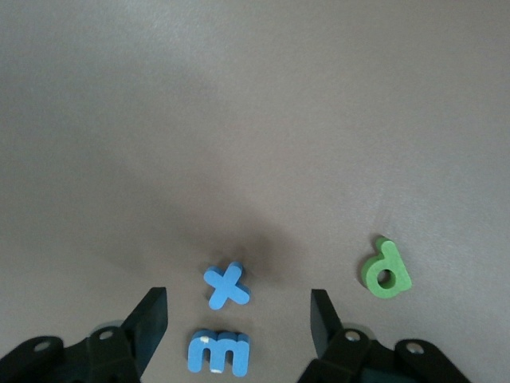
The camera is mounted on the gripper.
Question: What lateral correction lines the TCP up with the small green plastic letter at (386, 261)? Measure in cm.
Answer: right by 8

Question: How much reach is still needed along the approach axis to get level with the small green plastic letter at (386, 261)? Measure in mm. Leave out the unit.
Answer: 14

